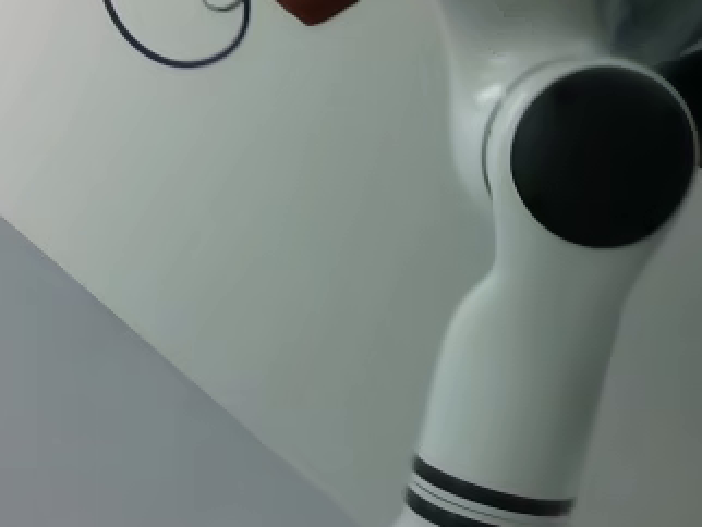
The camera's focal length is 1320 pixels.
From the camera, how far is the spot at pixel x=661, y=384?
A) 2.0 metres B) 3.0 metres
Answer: B
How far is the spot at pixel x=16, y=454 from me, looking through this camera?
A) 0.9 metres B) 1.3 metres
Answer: A
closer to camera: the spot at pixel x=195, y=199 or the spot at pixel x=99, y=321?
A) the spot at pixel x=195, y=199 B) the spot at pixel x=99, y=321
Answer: B
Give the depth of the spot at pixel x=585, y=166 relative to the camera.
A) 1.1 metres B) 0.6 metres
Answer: B
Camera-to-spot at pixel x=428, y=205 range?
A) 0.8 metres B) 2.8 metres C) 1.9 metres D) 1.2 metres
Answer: B
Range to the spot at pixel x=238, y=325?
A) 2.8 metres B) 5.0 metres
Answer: A
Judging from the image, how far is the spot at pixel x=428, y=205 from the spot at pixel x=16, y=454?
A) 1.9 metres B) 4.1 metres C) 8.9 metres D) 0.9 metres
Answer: A
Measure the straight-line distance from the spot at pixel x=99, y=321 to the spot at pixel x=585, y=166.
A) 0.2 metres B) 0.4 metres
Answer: B
